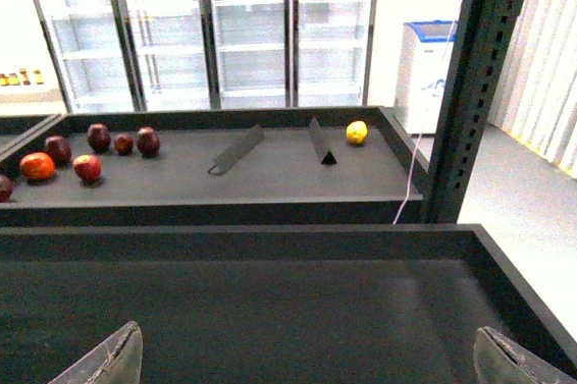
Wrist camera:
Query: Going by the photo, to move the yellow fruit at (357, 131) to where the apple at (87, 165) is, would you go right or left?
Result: left
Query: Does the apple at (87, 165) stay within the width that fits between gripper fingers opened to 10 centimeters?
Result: Yes
